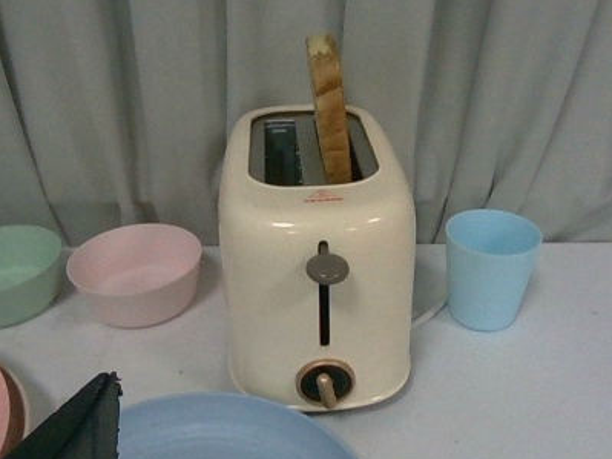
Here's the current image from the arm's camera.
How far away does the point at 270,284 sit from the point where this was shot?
It's roughly 369 mm from the lens.
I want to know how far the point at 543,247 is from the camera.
Roughly 624 mm from the viewpoint.
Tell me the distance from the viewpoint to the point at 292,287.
Somewhere near 369 mm.
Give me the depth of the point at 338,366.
Depth: 393 mm.
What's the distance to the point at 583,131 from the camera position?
545 mm, roughly.
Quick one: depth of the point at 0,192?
It's about 583 mm away.
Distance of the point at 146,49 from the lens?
495 mm from the camera.
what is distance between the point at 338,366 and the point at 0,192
My estimate is 389 mm.
